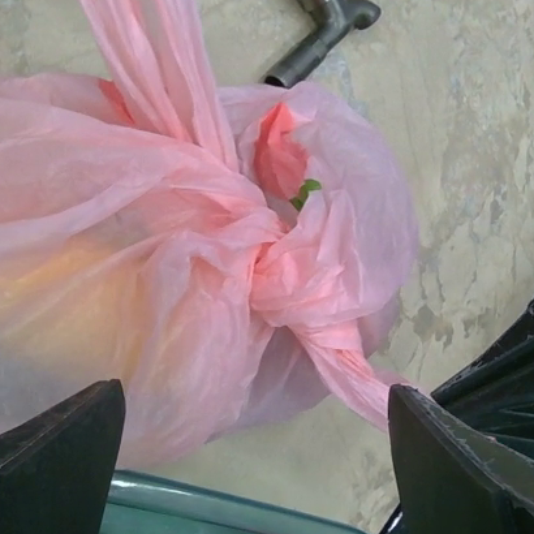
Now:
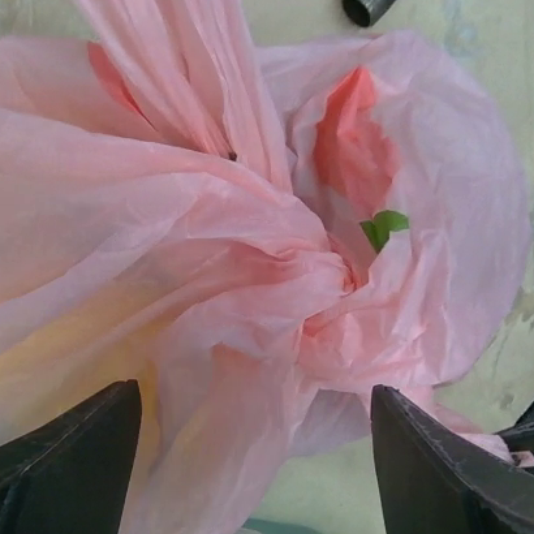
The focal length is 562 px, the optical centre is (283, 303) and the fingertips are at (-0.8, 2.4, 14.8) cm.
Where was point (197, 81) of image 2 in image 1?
[174, 98]
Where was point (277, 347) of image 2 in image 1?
[236, 269]
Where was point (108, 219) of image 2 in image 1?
[116, 170]
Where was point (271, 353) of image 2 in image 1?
[232, 272]
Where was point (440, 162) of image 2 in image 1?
[344, 164]
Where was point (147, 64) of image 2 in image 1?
[142, 84]
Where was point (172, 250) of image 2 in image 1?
[156, 206]
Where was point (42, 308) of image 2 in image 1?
[68, 221]
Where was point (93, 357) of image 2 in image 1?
[96, 278]
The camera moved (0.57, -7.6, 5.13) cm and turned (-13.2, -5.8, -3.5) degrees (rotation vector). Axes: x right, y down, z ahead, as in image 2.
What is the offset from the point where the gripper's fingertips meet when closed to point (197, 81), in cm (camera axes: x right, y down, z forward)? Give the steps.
Match in image 1: (174, 98)
Lens distortion: small
Corrected for the turn = (174, 98) rotated by (13.2, 5.8, 3.5) degrees = (241, -66)
Parallax in y = -66 - 81 = -147 px
Pixels from centre = -66 - 303 = -369 px
Depth = (focal length * move down - pixels from centre * move ahead) / parallax = (562 * (-7.6) - (-369) * 5.13) / (-147) = (-4271.2 - (-1892.97)) / (-147) = -2378.23 / (-147) = 16.2 cm
Right of the camera = (x - centre x) * depth / focal length = (197 - 283) * 16.2 / 562 = -2.5 cm
Down from the camera = (y - centre y) * depth / focal length = (81 - 303) * 16.2 / 562 = -6.4 cm
From the fingertips = (right, down, depth) - fingertips = (-2.5, -6.4, 16.2) - (-0.8, 2.4, 14.8) = (-1.7, -8.8, 1.4) cm
Would the fingertips close on that exact spot? no
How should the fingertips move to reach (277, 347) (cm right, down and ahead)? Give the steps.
Match in image 1: (236, 269)
Lens distortion: small
Corrected for the turn = (236, 269) rotated by (13.2, 5.8, 3.5) degrees = (299, 134)
Parallax in y = 134 - 347 = -213 px
Pixels from centre = 134 - 303 = -169 px
Depth = (focal length * move down - pixels from centre * move ahead) / parallax = (562 * (-7.6) - (-169) * 5.13) / (-213) = (-4271.2 - (-866.97)) / (-213) = -3404.23 / (-213) = 16.0 cm
Right of the camera = (x - centre x) * depth / focal length = (277 - 283) * 16.0 / 562 = -0.2 cm
Down from the camera = (y - centre y) * depth / focal length = (347 - 303) * 16.0 / 562 = 1.3 cm
From the fingertips = (right, down, depth) - fingertips = (-0.2, 1.3, 16.0) - (-0.8, 2.4, 14.8) = (0.6, -1.1, 1.2) cm
Would the fingertips close on that exact spot? no
